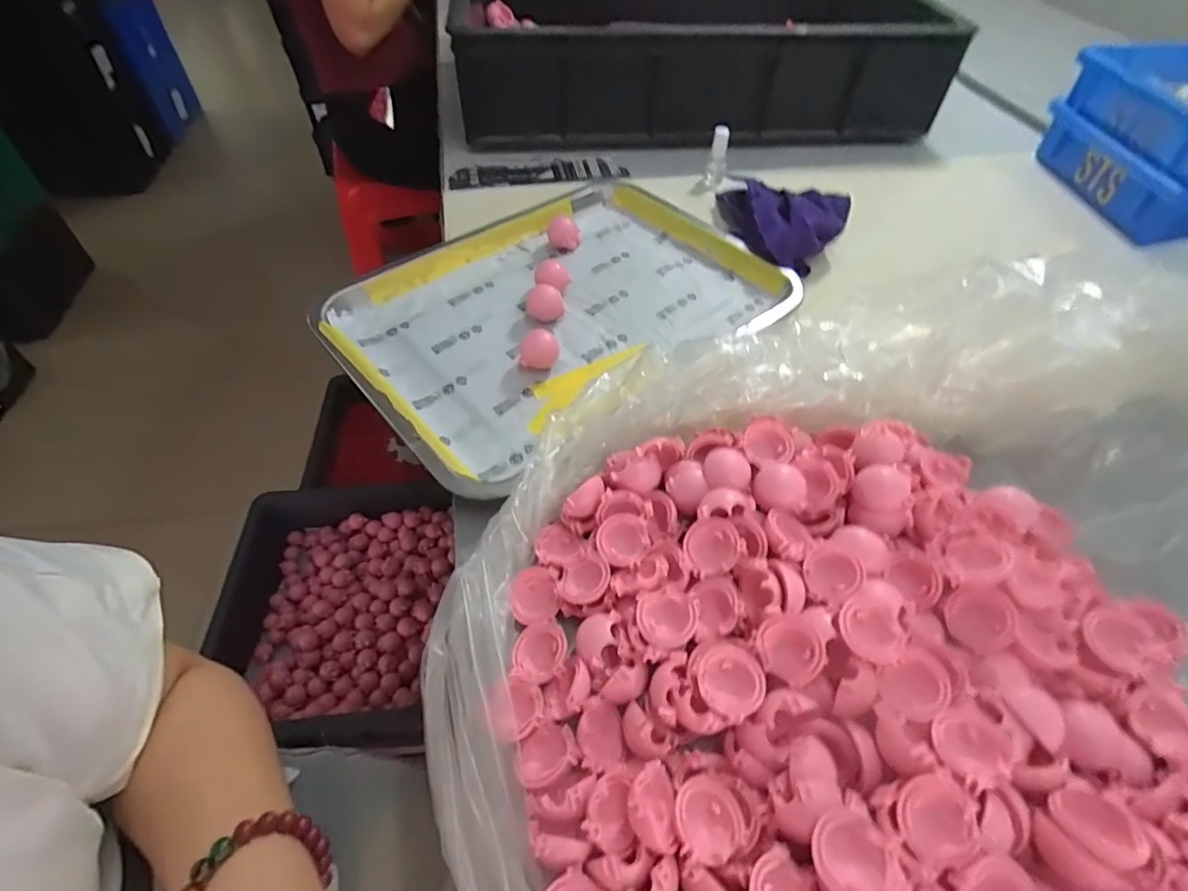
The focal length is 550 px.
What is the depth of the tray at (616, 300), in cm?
46.9
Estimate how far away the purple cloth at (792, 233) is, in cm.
53.1
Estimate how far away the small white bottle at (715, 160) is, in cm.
61.6
